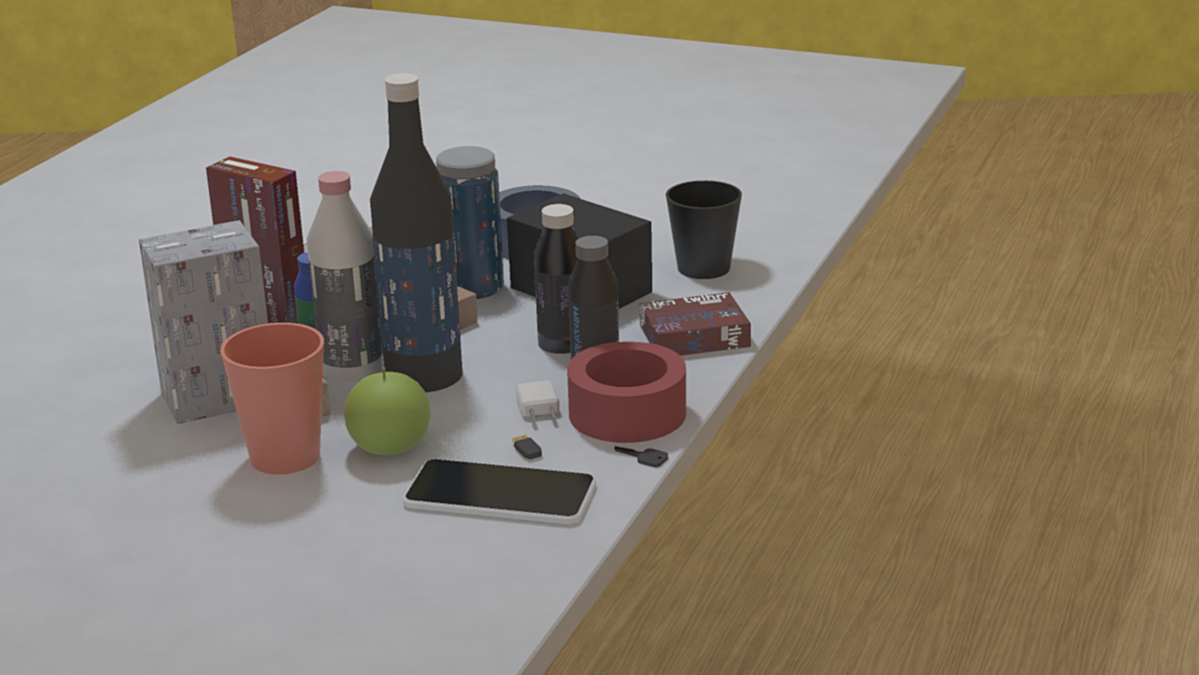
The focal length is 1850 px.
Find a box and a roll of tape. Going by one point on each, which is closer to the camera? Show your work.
Box: pixel (696, 324), depth ≈ 182.8 cm
Roll of tape: pixel (627, 405), depth ≈ 165.7 cm
Compare the depths: 165.7 < 182.8
Answer: roll of tape
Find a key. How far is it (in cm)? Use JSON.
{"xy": [646, 456], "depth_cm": 164.4}
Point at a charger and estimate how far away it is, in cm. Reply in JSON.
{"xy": [538, 399], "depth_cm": 171.7}
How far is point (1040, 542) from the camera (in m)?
2.805
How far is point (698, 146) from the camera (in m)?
2.350
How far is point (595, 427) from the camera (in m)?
1.676
